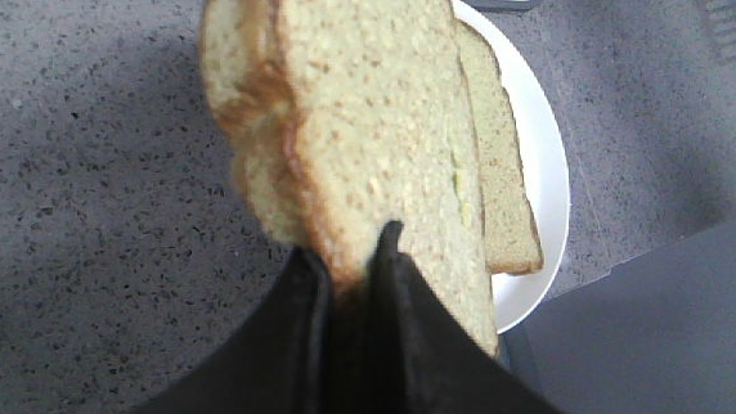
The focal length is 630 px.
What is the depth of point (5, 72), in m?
0.23
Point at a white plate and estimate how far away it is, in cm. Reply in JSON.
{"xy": [517, 293], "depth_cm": 33.3}
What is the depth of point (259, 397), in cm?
6.8
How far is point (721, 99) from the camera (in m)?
0.55
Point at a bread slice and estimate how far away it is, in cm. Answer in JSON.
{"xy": [512, 238], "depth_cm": 32.8}
